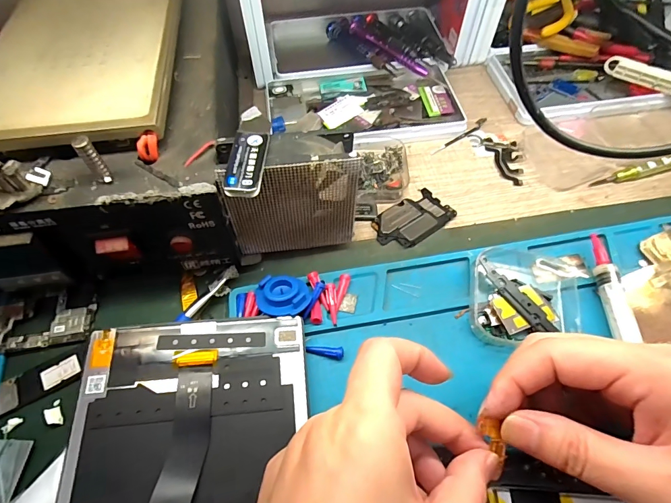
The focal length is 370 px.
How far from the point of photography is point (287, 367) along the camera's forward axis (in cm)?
21.9

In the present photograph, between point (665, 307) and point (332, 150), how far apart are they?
235mm

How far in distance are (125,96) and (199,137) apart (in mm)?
44

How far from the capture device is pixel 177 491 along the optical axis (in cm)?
18.1

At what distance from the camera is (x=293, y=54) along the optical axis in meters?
0.444

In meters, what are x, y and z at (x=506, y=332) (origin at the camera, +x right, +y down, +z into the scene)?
(0.105, 0.050, 0.235)

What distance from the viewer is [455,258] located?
270 mm

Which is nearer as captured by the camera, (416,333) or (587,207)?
(416,333)

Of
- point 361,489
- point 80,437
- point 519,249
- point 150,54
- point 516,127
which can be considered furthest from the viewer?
point 516,127

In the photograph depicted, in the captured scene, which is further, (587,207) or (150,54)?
(587,207)

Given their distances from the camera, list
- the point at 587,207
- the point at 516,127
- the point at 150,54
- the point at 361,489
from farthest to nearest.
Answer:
the point at 516,127
the point at 587,207
the point at 150,54
the point at 361,489

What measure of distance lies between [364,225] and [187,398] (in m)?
0.171

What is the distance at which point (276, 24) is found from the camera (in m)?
0.418

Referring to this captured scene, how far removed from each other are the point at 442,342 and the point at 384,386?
101 millimetres

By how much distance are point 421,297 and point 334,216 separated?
0.080m

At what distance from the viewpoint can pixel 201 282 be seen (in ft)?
0.861

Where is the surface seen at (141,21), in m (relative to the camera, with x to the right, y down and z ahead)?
(-0.129, -0.153, 0.246)

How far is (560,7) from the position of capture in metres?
0.391

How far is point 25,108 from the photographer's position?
0.660 ft

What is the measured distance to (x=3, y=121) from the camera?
19.5cm

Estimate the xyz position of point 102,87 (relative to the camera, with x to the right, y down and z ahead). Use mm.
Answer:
(-133, -93, 210)

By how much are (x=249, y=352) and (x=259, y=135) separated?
0.125m

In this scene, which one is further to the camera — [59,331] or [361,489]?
[59,331]
